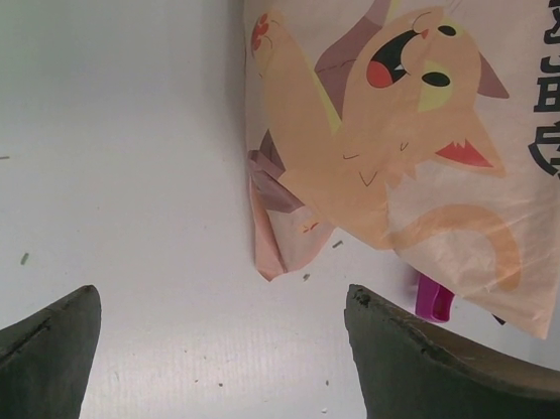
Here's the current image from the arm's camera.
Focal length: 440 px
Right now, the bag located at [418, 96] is 6.2 in from the gripper tips.
